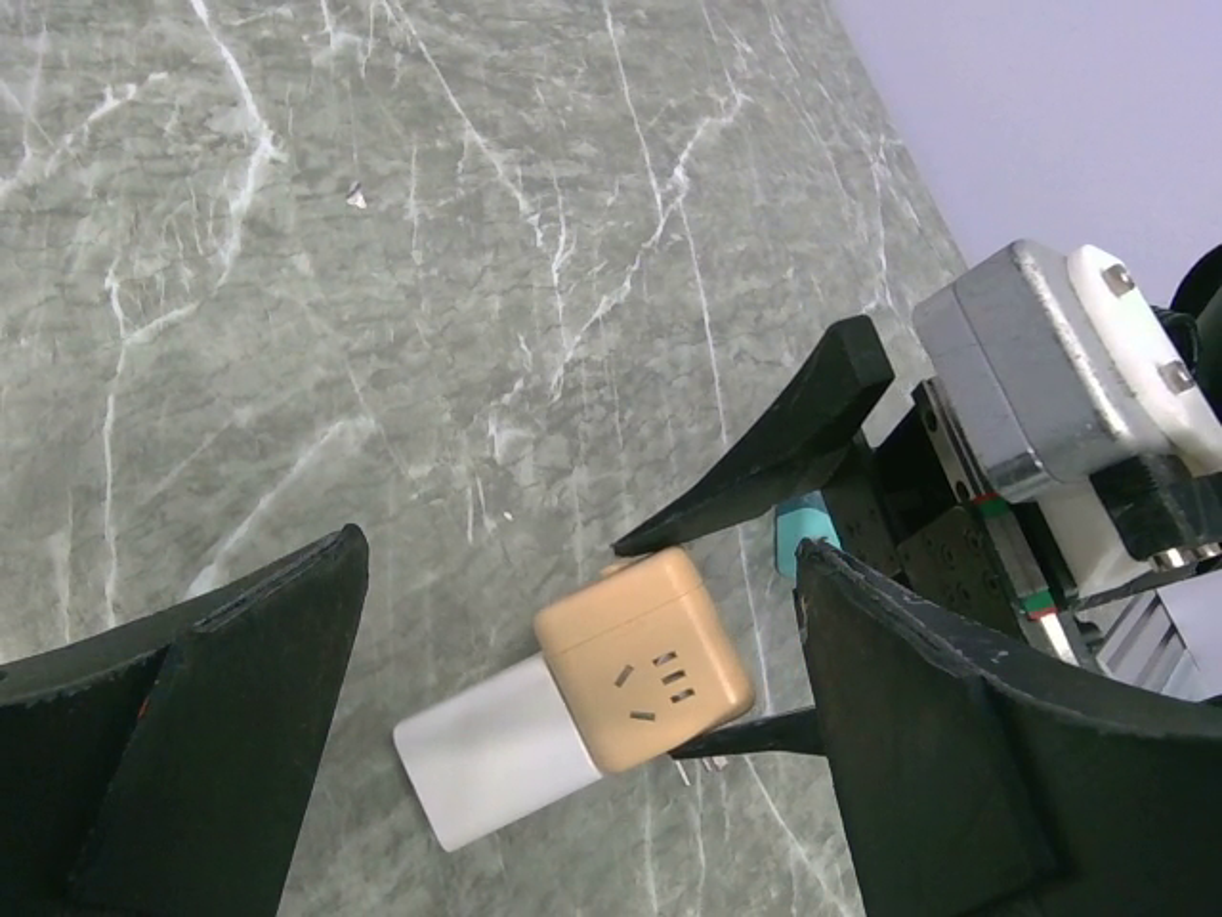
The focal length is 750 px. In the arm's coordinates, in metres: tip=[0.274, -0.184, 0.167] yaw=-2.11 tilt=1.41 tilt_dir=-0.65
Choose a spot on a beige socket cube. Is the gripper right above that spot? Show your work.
Beige socket cube: pixel (638, 650)
Spot straight below the gripper: (344, 681)
Gap right in the image ≈ 0.066 m
Gap up in the image ≈ 0.005 m
Image right, in the arm's axes = (cos(yaw), sin(yaw)) = (cos(-2.11), sin(-2.11)) = (-0.513, -0.858)
Image up, in the arm's axes = (-sin(yaw), cos(yaw)) = (0.858, -0.513)
Move = gap right × image right + gap up × image up = 0.066 × (-0.513, -0.858) + 0.005 × (0.858, -0.513) = (-0.030, -0.059) m
Goal = tip + move = (0.274, -0.184) + (-0.030, -0.059) = (0.244, -0.243) m
Distance to move = √((-0.030)² + (-0.059)²) = 0.066 m
Lined up (within 0.02 m)? 0.066 ≥ 0.02, so no
